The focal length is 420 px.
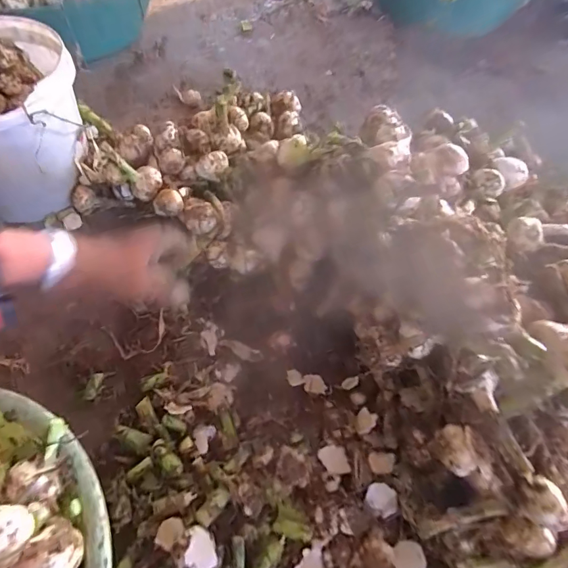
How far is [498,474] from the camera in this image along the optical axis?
17.42 inches

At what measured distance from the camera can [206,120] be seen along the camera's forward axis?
789 millimetres

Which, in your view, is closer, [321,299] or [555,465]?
[555,465]

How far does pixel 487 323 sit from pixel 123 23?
0.98 m

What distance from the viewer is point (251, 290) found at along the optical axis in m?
0.65

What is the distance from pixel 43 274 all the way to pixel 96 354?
246 mm

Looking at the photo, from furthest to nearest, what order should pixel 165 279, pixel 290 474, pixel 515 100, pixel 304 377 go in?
pixel 515 100 > pixel 304 377 > pixel 290 474 > pixel 165 279

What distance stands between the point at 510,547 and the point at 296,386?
262 millimetres

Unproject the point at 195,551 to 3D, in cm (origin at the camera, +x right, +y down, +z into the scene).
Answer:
(-9.1, 26.0, 43.5)

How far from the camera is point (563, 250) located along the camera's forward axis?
627 millimetres

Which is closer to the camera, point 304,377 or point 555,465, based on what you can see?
point 555,465

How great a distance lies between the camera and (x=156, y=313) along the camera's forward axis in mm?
602

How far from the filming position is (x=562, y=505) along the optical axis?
412 millimetres

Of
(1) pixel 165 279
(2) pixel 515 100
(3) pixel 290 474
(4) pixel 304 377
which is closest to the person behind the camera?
(1) pixel 165 279

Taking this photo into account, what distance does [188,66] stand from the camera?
939 millimetres

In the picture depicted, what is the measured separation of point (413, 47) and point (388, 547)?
3.635ft

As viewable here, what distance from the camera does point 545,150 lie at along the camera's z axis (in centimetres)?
95.0

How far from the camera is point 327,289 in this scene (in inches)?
23.84

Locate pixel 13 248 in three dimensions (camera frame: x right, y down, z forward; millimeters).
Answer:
(-231, -31, 329)

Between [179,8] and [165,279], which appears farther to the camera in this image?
[179,8]

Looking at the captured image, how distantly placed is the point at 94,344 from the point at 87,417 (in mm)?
97

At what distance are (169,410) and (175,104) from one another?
0.67 meters

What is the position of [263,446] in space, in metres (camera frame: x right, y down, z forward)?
(-0.029, 0.191, 0.521)
